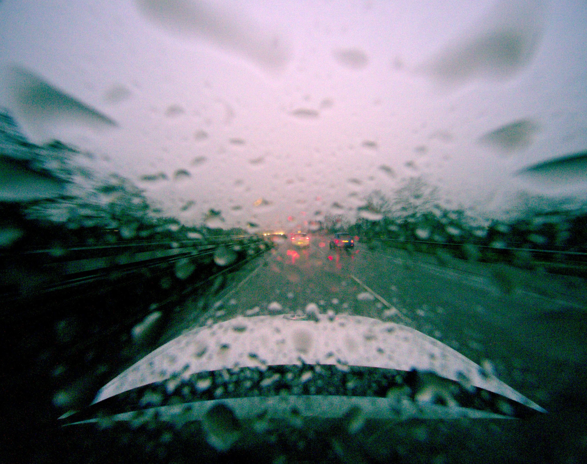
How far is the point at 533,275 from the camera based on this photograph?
752 cm

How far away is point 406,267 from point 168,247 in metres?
9.07

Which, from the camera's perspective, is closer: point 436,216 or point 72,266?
point 72,266

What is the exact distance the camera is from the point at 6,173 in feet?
47.4

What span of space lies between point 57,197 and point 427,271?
2763cm

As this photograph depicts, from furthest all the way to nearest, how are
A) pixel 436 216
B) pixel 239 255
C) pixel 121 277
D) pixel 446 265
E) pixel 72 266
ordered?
pixel 436 216, pixel 239 255, pixel 446 265, pixel 121 277, pixel 72 266

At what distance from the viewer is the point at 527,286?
6.00 meters

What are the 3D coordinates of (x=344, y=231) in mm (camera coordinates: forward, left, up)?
(17063, -3663, -72)

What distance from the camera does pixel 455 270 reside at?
28.6 feet

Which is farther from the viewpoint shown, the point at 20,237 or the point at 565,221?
the point at 565,221

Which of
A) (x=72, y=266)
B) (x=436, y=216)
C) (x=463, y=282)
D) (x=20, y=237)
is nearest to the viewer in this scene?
(x=72, y=266)

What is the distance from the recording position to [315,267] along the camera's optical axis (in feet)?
31.4

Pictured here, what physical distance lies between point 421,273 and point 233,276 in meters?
6.67

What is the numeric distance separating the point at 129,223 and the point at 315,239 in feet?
73.0

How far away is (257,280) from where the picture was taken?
7.02 metres

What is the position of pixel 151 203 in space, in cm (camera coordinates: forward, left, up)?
(2964, 1969, 362)

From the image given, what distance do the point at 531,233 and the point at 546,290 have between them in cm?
3008

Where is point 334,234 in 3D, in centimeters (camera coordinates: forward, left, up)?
(1711, -285, -32)

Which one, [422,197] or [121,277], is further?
[422,197]

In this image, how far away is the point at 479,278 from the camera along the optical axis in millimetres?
6970

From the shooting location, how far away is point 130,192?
27.0m

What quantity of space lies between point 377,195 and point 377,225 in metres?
4.64

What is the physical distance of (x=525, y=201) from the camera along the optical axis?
26.4m
